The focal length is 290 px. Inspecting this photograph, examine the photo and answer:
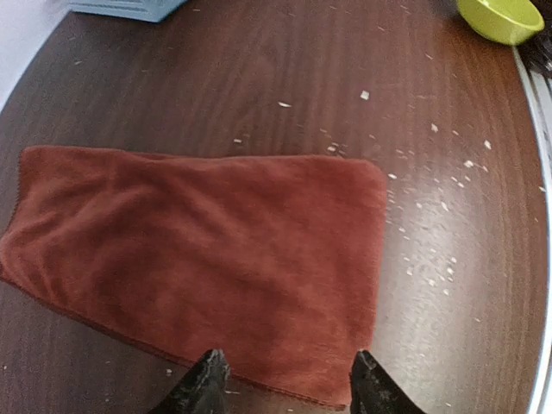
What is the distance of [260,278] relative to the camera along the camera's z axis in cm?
18.6

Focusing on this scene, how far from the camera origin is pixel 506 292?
0.560 feet

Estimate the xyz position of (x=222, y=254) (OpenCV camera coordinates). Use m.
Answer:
(-0.041, 0.026, 0.193)

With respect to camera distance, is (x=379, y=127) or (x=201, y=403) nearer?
(x=201, y=403)

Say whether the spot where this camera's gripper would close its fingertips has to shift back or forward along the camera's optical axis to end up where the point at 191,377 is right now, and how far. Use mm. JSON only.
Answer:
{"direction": "back", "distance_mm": 20}

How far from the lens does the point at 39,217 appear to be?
7.98 inches

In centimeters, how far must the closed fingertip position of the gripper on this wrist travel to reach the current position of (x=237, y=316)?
9.3

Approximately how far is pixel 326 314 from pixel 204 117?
0.593ft

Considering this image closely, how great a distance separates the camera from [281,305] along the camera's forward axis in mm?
180

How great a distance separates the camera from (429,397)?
0.157 meters

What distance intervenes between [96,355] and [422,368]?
9.62 inches

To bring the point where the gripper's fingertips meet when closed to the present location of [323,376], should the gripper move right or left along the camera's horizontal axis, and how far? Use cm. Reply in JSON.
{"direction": "right", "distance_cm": 2.4}

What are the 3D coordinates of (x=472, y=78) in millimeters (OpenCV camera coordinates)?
(188, -136, 225)

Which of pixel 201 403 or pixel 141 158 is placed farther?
pixel 141 158

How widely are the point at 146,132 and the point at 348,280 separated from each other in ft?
0.679

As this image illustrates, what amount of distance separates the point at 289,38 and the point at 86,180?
23.1 centimetres

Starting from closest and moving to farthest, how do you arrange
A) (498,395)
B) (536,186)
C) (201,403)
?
(201,403), (498,395), (536,186)

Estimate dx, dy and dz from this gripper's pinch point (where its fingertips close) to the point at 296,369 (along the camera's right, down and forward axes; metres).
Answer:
(0.007, 0.045, 0.074)

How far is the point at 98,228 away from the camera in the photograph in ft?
0.656

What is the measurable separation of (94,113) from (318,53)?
0.769 feet

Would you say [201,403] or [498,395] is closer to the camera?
[201,403]

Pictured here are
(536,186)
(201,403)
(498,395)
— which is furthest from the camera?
(536,186)

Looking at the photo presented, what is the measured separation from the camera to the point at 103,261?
195 millimetres

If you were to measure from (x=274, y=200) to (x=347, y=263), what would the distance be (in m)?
0.065

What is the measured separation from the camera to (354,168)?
196mm

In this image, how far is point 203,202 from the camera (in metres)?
0.201

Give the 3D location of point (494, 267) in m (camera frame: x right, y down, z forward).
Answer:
(0.159, 0.039, 0.177)
